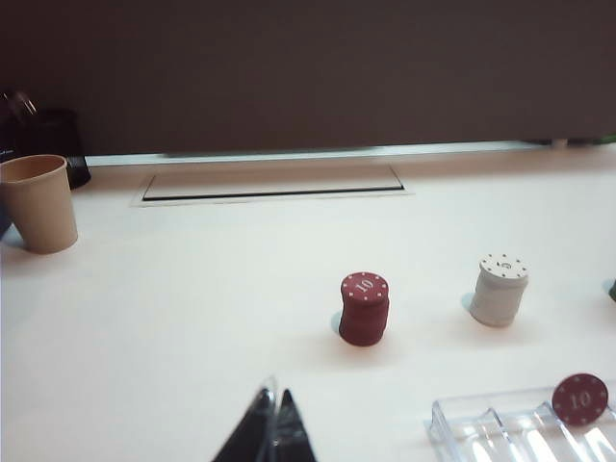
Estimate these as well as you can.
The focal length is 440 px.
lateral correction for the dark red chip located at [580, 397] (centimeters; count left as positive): -18.7
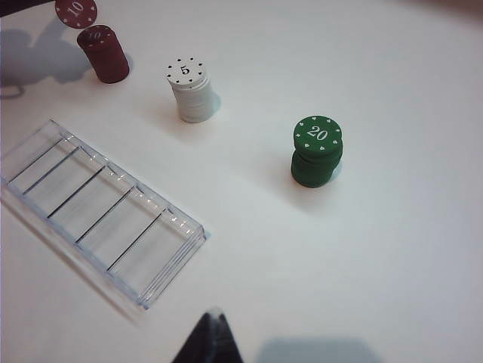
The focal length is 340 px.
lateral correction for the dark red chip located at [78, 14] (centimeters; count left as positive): 17.0
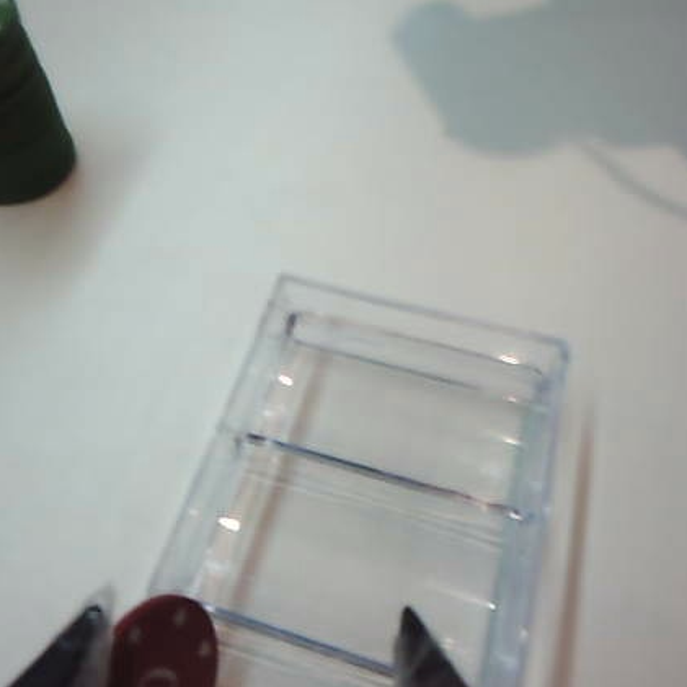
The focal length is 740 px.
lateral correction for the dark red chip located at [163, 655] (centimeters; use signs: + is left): 2.1
